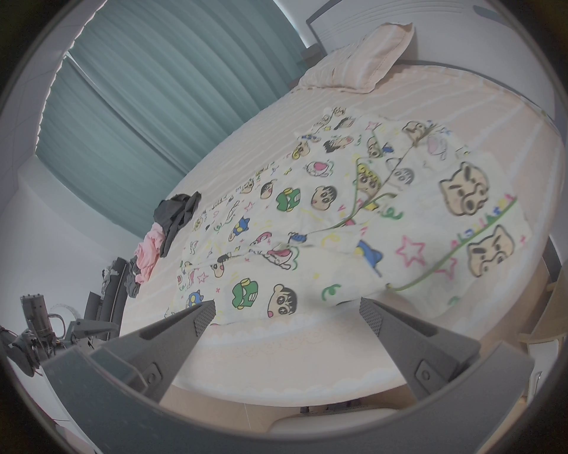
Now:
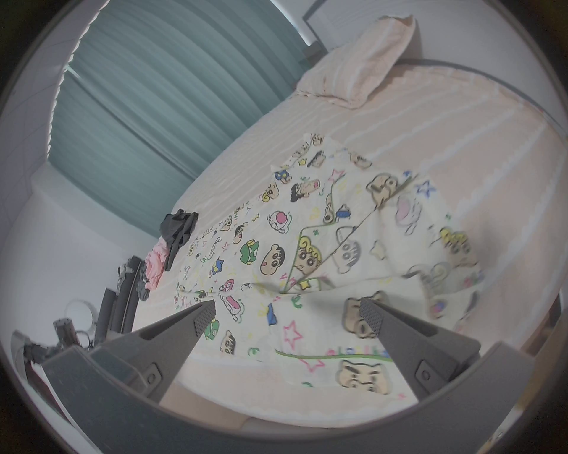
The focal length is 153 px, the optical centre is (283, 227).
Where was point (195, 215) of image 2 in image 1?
[198, 195]
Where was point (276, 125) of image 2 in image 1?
[283, 112]
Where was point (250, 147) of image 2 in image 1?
[256, 132]
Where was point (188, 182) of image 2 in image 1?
[181, 177]
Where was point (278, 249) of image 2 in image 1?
[325, 189]
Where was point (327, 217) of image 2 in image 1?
[374, 153]
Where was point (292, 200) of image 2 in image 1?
[328, 152]
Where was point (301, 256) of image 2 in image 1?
[362, 180]
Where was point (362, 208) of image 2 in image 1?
[402, 144]
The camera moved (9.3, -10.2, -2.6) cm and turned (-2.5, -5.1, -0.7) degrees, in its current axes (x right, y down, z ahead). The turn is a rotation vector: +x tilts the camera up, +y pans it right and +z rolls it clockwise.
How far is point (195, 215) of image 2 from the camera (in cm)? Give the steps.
Match in image 1: (198, 195)
Lens distortion: too large to triangulate
Estimated depth ≈ 60.5 cm
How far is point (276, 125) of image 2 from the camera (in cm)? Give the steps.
Match in image 1: (283, 112)
Lens distortion: too large to triangulate
Estimated depth ≈ 61.5 cm
